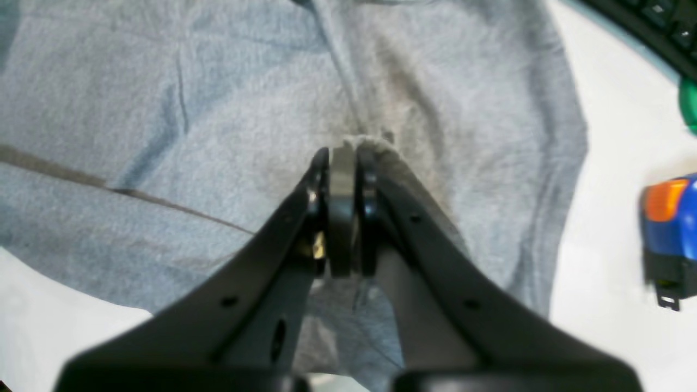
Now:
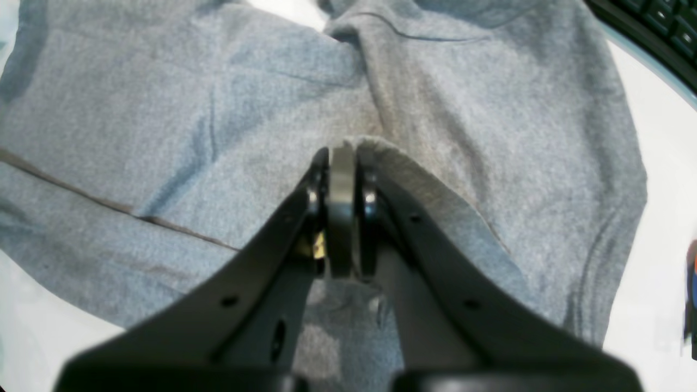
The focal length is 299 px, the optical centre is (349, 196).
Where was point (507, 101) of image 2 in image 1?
[460, 61]
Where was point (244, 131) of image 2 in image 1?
[212, 101]
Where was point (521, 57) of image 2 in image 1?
[471, 18]
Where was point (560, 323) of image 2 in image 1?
[513, 269]
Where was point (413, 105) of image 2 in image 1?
[372, 67]
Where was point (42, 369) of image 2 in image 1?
[31, 343]
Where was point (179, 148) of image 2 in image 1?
[149, 118]
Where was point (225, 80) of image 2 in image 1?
[189, 46]
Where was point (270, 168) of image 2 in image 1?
[243, 136]
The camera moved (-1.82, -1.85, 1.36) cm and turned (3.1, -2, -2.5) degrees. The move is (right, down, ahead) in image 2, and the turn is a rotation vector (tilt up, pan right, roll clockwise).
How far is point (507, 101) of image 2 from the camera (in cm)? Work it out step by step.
Same point in image 1: (460, 61)
Lens distortion: small
Without the rotation = (460, 61) rotated by (-3.1, 2, 2.5) degrees = (475, 83)
Parallax in x = 475 - 507 = -32 px
Pixels from centre = 475 - 349 = 126 px
Depth = (focal length * move right - pixels from centre * move ahead) / parallax = (299 * (-1.82) - 126 * 1.36) / (-32) = (-544.18 - 171.36) / (-32) = -715.54 / (-32) = 22.4 cm
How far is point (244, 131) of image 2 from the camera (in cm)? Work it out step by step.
Same point in image 1: (212, 101)
Lens distortion: small
Without the rotation = (212, 101) rotated by (-3.1, 2, 2.5) degrees = (230, 114)
Parallax in y = 114 - 131 = -17 px
Pixels from centre = 114 - 196 = -82 px
Depth = (focal length * move down - pixels from centre * move ahead) / parallax = (299 * (-1.85) - (-82) * 1.36) / (-17) = (-553.15 - (-111.52)) / (-17) = -441.63 / (-17) = 26.0 cm
